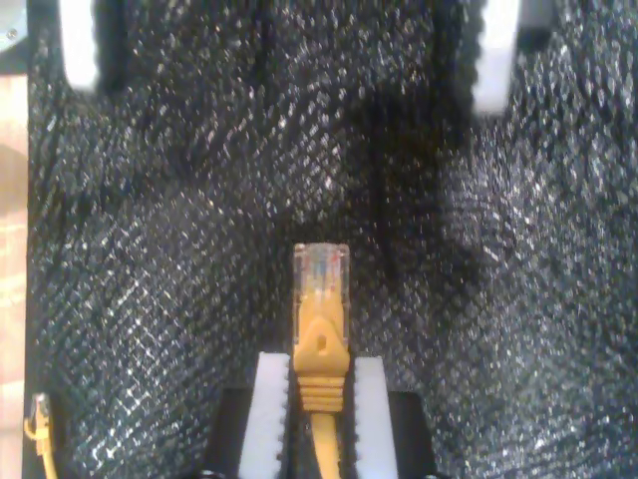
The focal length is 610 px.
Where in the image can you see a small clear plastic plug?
(319, 267)

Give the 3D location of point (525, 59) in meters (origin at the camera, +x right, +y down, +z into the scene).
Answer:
(0.114, -0.102, 0.351)

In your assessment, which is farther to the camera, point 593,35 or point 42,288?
point 42,288

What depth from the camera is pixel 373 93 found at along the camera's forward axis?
0.365m

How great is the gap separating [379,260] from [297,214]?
5.8cm

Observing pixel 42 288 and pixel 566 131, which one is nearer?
pixel 566 131

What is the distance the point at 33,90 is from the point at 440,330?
306 mm

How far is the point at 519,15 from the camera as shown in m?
0.352

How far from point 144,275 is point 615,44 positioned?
12.28 inches

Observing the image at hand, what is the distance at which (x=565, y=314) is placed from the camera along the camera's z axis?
344 mm

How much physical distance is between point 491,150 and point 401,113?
57 millimetres

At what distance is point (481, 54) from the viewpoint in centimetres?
35.5

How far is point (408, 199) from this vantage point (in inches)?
14.20

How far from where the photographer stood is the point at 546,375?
344 mm

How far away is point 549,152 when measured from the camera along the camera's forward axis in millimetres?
348

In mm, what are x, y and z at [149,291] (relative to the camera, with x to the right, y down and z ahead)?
(-113, 35, 387)

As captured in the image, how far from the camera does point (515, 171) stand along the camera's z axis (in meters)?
0.351
